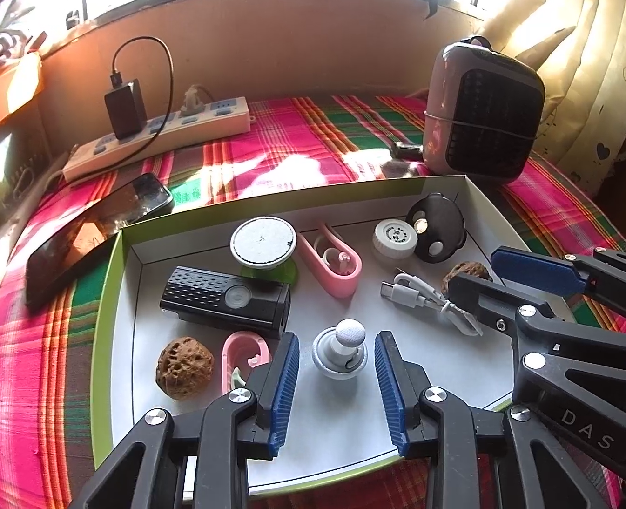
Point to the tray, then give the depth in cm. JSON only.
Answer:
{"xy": [117, 323], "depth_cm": 12.4}

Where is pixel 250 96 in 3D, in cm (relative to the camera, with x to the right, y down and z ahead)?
(-10.6, -25.8, 41.1)

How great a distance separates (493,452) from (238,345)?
0.111 m

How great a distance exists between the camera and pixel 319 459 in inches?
4.01

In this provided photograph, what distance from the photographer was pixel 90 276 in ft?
0.550

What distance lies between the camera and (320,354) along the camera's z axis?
122 millimetres

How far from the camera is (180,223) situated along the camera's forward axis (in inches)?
6.21

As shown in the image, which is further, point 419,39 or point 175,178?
point 419,39

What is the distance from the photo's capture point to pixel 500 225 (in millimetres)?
159

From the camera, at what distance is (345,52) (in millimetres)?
385

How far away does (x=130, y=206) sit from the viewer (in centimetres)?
20.2

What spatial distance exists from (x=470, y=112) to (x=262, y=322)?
221 millimetres

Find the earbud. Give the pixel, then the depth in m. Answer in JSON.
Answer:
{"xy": [341, 351], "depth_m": 0.116}

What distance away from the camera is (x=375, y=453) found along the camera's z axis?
103 millimetres

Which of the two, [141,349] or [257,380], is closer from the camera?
[257,380]

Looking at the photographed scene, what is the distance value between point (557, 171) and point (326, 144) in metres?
0.359

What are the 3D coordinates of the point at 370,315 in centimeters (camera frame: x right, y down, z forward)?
(3.1, 3.3, 15.1)

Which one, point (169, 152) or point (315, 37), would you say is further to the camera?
point (315, 37)

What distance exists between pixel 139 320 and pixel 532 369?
0.611 feet
